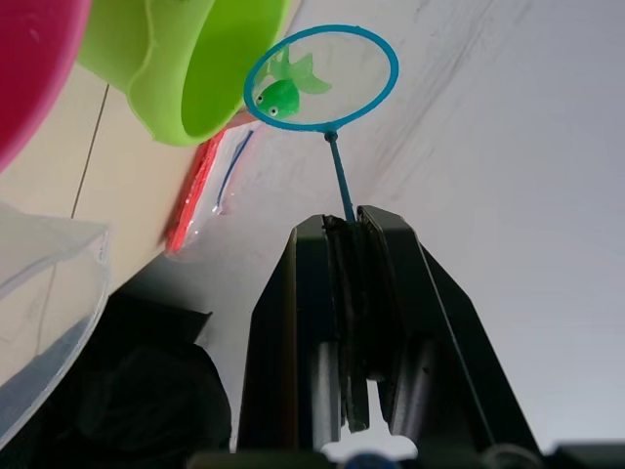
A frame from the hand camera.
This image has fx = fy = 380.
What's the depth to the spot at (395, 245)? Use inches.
2.8 inches.
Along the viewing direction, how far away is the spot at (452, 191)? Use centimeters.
70.4 centimeters.
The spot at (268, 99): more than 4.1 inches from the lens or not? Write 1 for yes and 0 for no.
1
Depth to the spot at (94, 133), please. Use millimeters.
259 millimeters.
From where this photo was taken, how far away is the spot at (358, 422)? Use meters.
0.080 meters.
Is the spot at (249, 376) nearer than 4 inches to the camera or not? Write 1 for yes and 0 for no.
1
